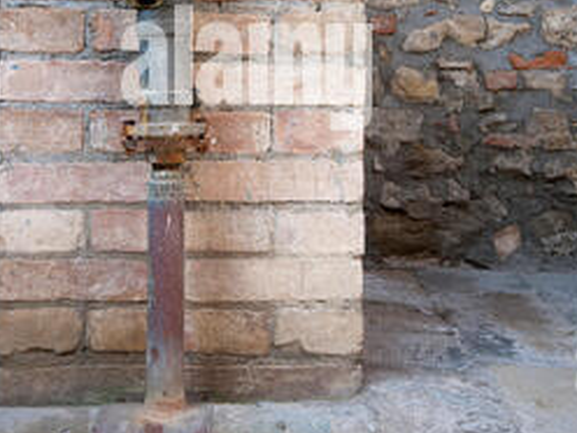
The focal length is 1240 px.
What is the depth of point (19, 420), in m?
1.671
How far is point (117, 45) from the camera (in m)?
1.795
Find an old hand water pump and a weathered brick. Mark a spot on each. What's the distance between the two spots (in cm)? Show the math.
Old hand water pump: at (175, 133), depth ≈ 163.1 cm
Weathered brick: at (196, 331), depth ≈ 179.4 cm
Offset in the image plane ≈ 29.1 cm
Depth offset = 179.4 - 163.1 = 16.3 cm
Total distance = √(offset in the image plane² + depth offset²) = √(29.1² + 16.3²) = 33.4 cm
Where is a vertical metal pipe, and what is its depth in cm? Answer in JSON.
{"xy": [166, 289], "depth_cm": 166.0}
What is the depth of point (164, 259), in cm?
166.1
